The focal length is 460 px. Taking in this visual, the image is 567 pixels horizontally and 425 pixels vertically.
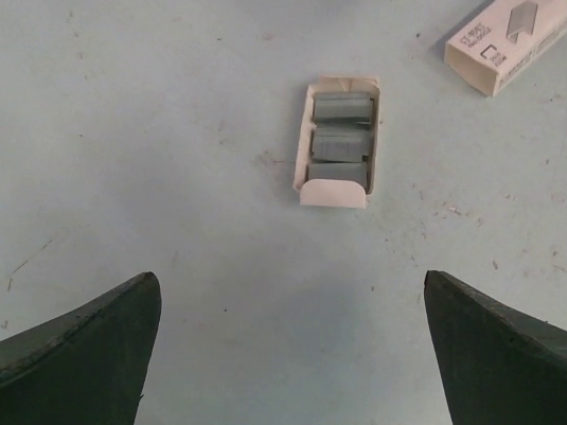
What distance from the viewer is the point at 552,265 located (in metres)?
0.187

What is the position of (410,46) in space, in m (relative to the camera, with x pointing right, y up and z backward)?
(0.064, 0.084, -0.230)

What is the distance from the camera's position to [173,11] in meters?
0.260

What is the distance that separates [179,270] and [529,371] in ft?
0.527

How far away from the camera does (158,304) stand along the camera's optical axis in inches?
5.83

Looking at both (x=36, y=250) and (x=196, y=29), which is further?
(x=196, y=29)

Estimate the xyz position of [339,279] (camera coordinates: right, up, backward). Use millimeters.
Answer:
(25, -29, -199)

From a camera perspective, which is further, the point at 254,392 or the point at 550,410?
the point at 254,392

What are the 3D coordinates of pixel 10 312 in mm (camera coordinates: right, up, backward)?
(-130, -48, -218)

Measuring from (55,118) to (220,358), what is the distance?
0.158 metres

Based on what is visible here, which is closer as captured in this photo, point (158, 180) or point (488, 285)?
point (488, 285)

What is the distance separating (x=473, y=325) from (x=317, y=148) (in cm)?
12.3

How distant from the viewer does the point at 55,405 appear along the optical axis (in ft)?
0.280

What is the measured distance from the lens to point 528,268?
0.616ft

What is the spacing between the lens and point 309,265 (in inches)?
8.00

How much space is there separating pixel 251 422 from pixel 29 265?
132 mm

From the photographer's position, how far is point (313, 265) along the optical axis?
20.3 cm

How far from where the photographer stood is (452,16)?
23.1 cm

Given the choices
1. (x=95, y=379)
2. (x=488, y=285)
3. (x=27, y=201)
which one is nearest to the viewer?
(x=95, y=379)

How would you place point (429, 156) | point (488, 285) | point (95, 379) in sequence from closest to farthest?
point (95, 379), point (488, 285), point (429, 156)

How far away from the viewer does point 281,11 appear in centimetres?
24.9

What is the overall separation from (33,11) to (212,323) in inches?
8.57
